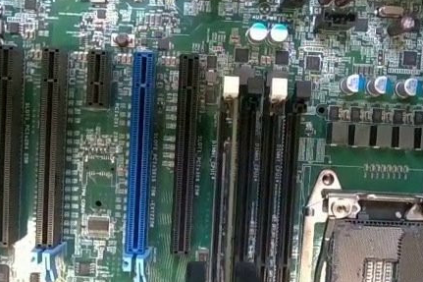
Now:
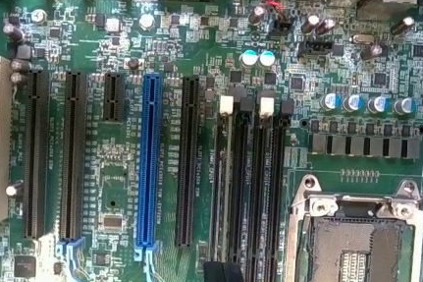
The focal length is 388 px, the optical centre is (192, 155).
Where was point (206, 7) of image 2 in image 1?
out of view
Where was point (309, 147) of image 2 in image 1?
[327, 138]
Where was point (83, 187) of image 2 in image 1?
[64, 184]
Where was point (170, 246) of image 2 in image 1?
[165, 253]
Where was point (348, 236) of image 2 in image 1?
[373, 241]
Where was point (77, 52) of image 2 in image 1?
[56, 27]
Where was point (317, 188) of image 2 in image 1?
[336, 185]
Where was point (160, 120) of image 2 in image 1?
[153, 106]
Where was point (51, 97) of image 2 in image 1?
[26, 80]
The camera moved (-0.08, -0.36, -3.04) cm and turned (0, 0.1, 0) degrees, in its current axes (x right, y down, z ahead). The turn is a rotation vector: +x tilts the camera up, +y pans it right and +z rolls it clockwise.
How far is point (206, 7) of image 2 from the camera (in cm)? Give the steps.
In image 1: out of view, so can't triangulate
Depth by eye ~ 20.9 cm
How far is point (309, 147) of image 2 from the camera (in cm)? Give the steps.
In image 1: (327, 138)
Lens distortion: small
Without the rotation = (327, 138) rotated by (0, -0.1, 0) degrees = (326, 138)
Disparity in x = 326 - 309 = 17 px
Pixels from centre = 326 - 192 = 134 px
Depth = (focal length * move right - pixels from centre * move ahead) / disparity = (388 * (-0.08) - 134 * (-3.04)) / 17 = (-31.04 - (-407.36)) / 17 = 376.32 / 17 = 22.1 cm
